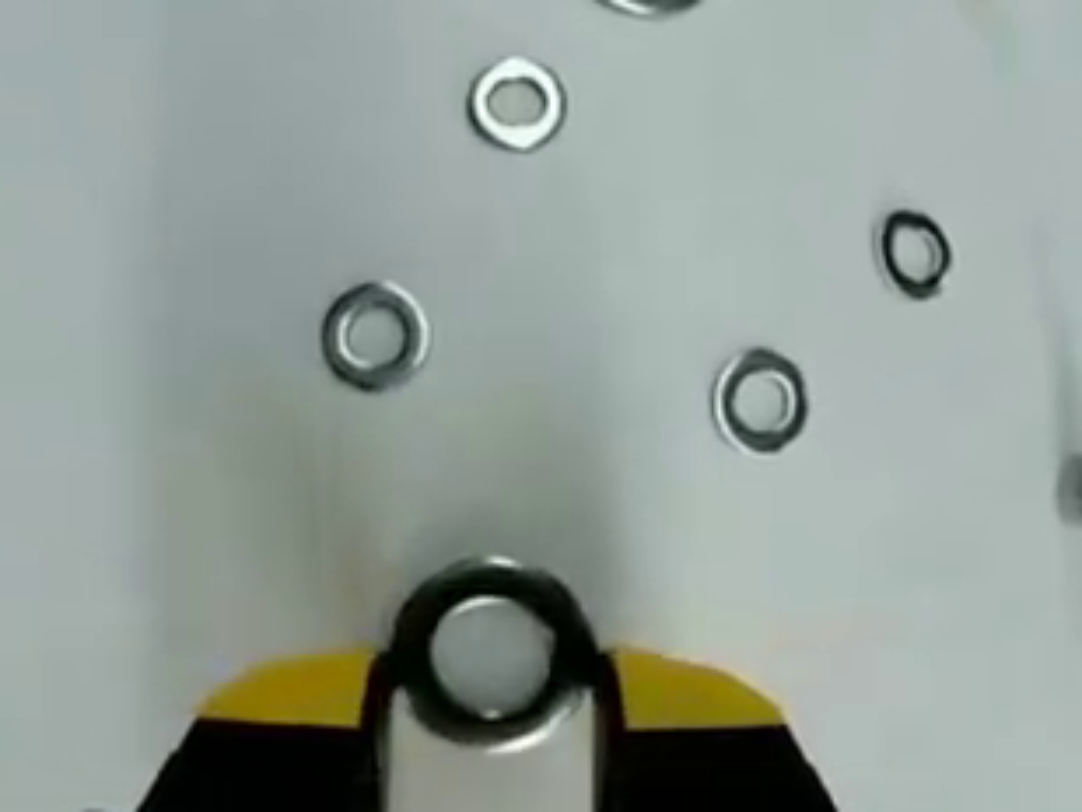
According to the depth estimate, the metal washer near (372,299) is 5.2 in from the camera.
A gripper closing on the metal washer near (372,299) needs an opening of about 0.7 in.
